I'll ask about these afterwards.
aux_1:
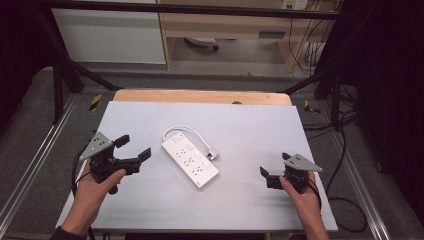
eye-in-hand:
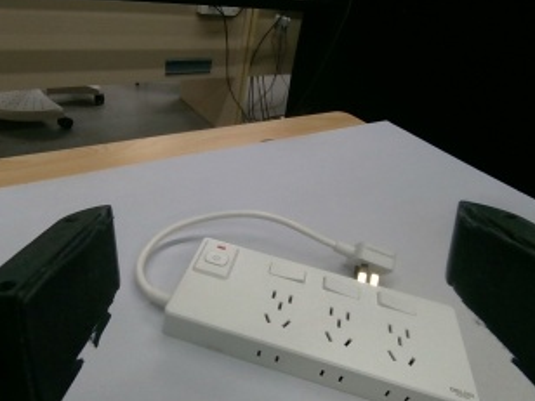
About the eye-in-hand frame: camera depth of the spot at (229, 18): 1.51 metres
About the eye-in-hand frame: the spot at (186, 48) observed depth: 1.47 metres
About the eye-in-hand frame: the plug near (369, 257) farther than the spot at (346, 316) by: 0.05 metres
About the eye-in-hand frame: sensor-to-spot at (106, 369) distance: 0.24 metres
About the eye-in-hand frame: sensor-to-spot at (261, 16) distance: 1.57 metres
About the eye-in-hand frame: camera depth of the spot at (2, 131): 1.56 metres
